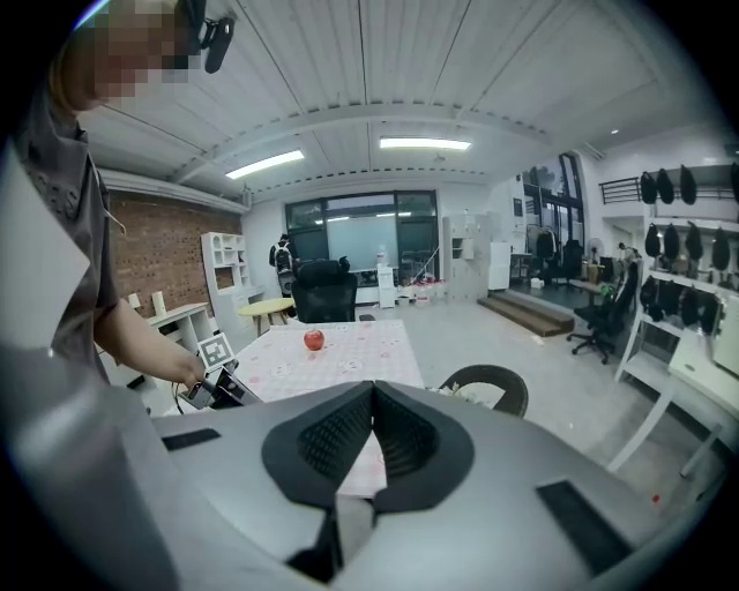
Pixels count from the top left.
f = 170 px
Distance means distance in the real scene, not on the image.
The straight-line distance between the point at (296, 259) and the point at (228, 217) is 2.03m.
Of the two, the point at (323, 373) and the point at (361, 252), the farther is the point at (361, 252).
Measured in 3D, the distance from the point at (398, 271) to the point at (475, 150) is 2.90m.
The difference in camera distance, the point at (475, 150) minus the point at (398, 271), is -1.82m.
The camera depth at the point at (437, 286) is 3.58m.
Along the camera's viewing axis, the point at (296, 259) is 3.18m out.
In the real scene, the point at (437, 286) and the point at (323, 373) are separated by 3.45m, point to point.
